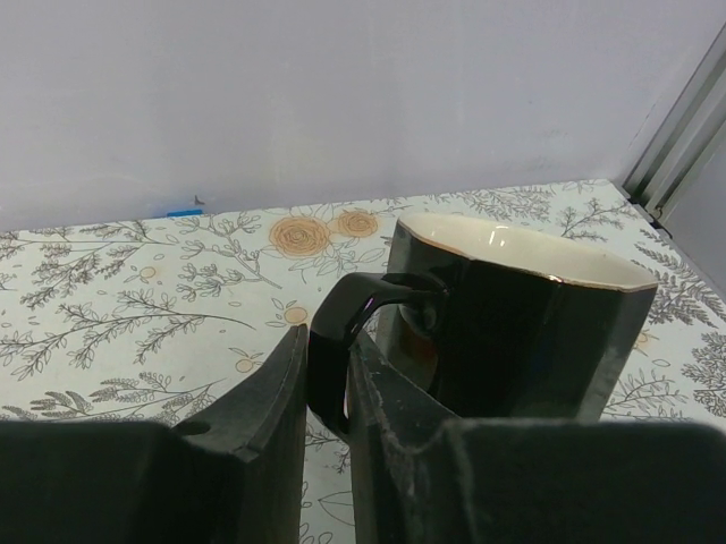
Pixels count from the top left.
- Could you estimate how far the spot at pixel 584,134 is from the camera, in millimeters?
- 383 millimeters
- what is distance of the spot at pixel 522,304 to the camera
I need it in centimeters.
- 13.6 centimeters
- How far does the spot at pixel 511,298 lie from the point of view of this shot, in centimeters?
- 13.7 centimeters
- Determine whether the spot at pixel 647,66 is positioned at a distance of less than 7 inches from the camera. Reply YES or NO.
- NO
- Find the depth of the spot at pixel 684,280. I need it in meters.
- 0.330 meters
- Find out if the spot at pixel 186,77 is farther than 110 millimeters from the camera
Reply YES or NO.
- YES
